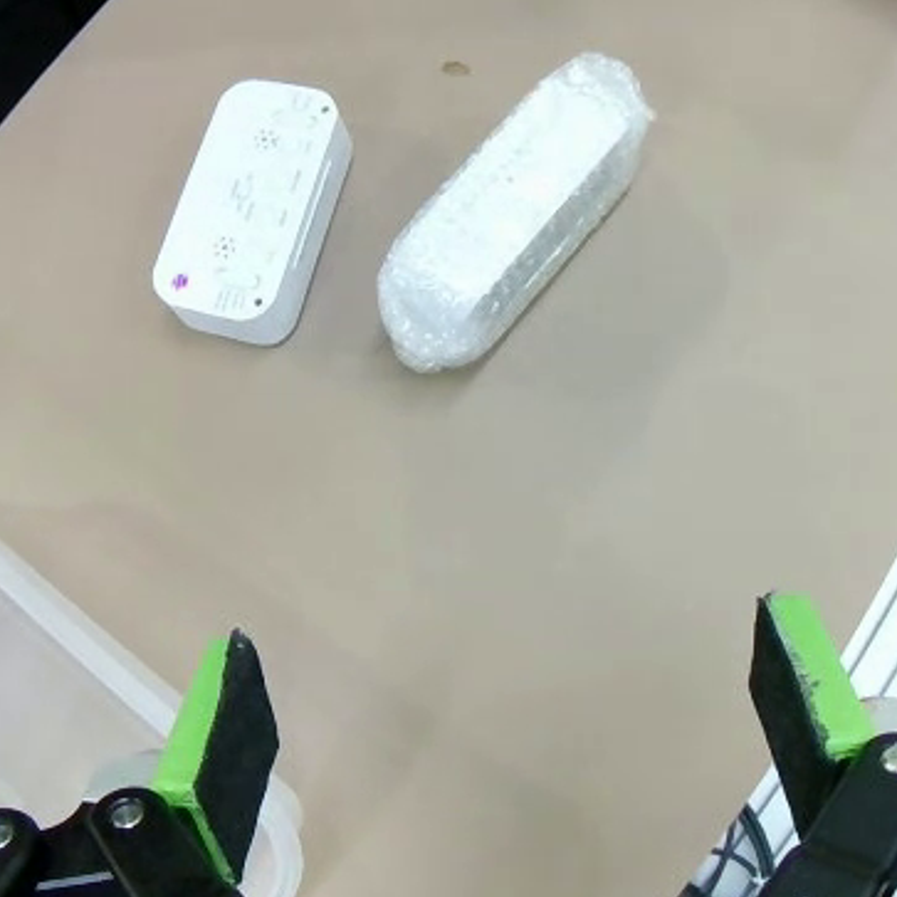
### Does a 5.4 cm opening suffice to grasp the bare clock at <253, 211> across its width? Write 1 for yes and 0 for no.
0

